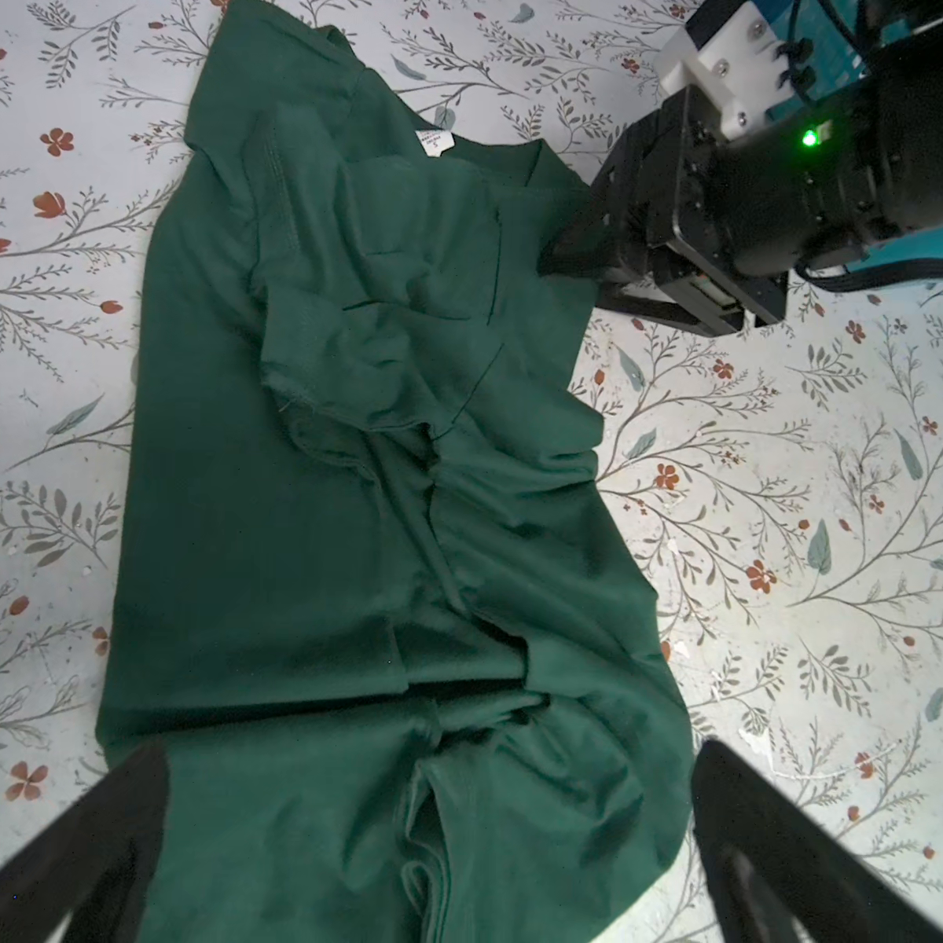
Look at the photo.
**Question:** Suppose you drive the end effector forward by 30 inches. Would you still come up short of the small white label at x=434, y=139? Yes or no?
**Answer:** no

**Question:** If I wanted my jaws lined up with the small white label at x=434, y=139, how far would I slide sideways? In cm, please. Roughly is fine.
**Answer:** I'd say 1 centimetre right.

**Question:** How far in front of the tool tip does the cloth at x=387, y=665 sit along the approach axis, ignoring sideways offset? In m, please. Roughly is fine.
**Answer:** Around 0.11 metres to go.

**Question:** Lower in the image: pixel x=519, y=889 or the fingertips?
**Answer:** Pixel x=519, y=889 is lower in the image.

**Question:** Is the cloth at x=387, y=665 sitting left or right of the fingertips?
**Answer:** Left, I think.

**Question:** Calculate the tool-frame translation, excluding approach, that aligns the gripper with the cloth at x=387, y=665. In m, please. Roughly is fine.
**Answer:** Move the gripper 0.01 metres to the left and 0.08 metres down.

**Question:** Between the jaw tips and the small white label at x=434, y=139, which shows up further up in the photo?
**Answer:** The small white label at x=434, y=139 is further up in the photo.

